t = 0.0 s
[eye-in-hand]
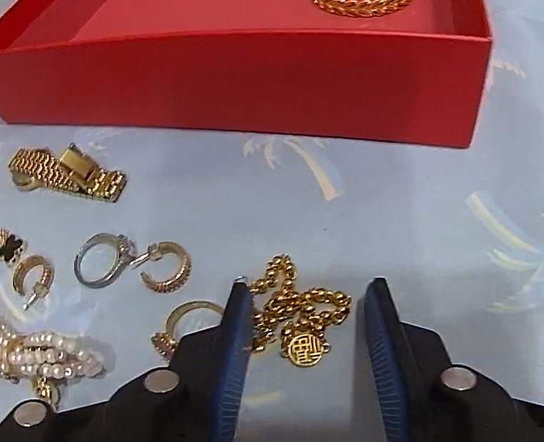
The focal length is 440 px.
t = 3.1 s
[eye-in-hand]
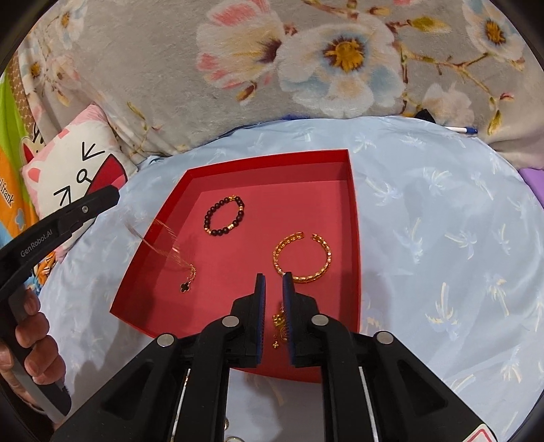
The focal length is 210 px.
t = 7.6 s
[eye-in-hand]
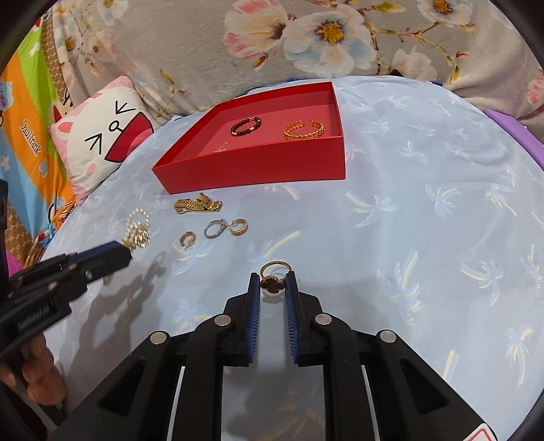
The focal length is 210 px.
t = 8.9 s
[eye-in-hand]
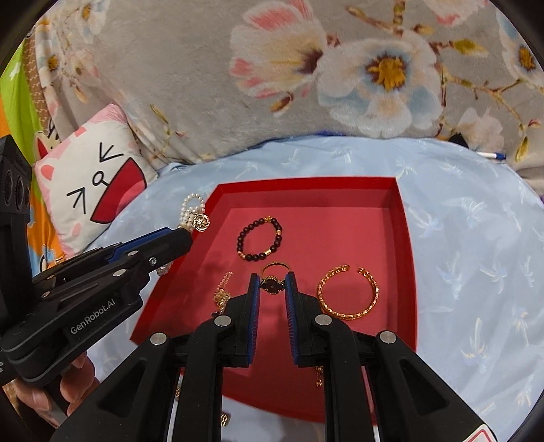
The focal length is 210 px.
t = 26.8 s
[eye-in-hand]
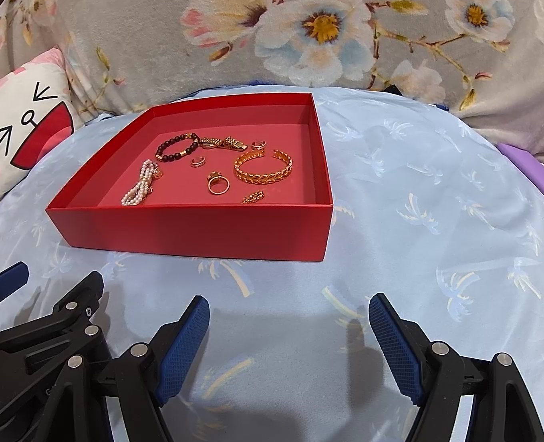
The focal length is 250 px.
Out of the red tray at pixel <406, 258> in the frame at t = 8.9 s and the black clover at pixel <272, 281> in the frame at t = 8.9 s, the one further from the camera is the red tray.
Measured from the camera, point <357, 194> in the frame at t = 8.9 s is 0.244m away.
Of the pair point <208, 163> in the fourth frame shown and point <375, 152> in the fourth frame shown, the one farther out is point <208, 163> in the fourth frame shown.
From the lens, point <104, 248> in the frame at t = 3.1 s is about 0.332m away.
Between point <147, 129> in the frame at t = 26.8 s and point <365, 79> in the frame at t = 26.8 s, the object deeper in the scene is point <365, 79> in the frame at t = 26.8 s.
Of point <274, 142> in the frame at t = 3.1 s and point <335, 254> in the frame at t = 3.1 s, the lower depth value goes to point <335, 254> in the frame at t = 3.1 s.
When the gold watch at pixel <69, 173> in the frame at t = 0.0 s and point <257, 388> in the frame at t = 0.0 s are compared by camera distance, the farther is the gold watch at pixel <69, 173> in the frame at t = 0.0 s.
